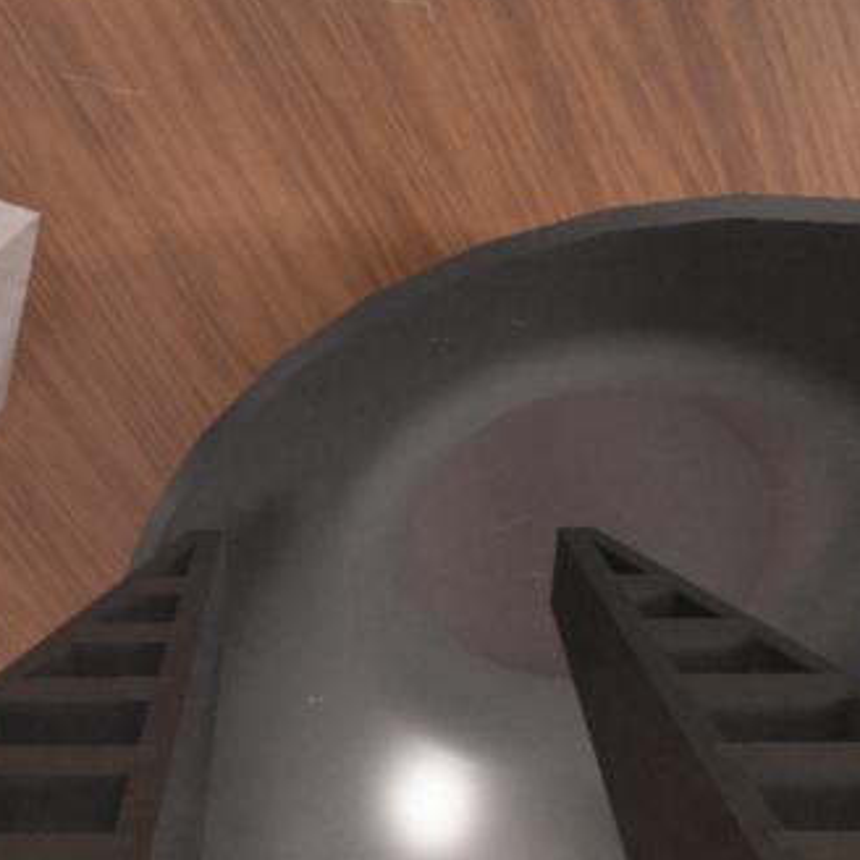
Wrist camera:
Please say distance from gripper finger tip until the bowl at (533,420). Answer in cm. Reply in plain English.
Distance is 6.3 cm.
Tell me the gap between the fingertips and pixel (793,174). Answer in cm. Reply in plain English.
Around 10.1 cm to pixel (793,174).
